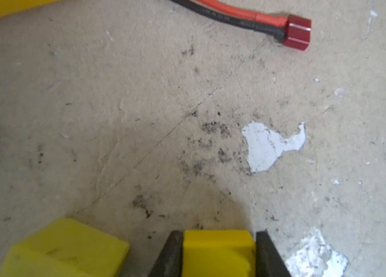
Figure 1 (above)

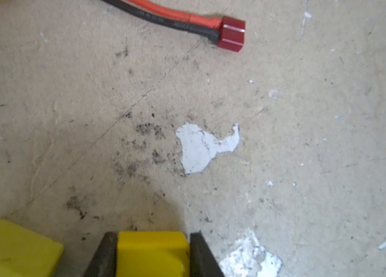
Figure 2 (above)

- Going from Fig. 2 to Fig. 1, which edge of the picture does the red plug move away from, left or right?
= left
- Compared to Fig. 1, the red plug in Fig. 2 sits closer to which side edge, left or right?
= left
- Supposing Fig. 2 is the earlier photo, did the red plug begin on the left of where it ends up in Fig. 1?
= yes
